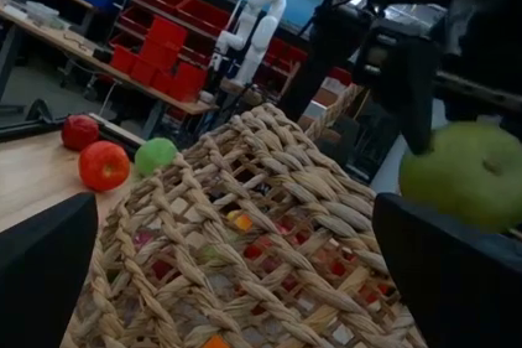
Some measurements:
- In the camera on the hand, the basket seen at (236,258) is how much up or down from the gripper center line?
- down by 0.051 meters
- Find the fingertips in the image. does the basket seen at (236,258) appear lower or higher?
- lower
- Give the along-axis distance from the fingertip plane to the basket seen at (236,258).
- approximately 0.051 meters
